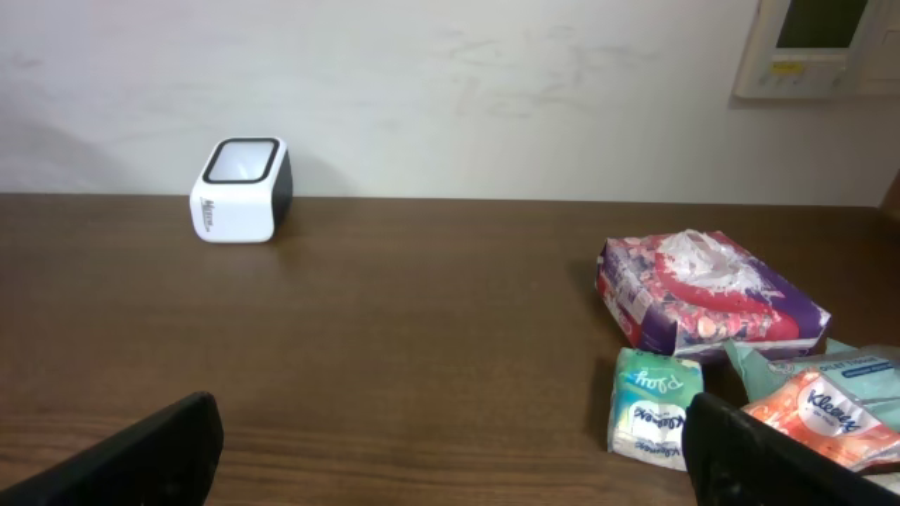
| the orange packet near column 810, row 412 horizontal offset from tool tip | 19.8 cm to the right. |
| L/R of the green packet near column 861, row 370 w.r.t. gripper | Right. |
| depth at the orange packet near column 810, row 412 | 24.6 cm. |
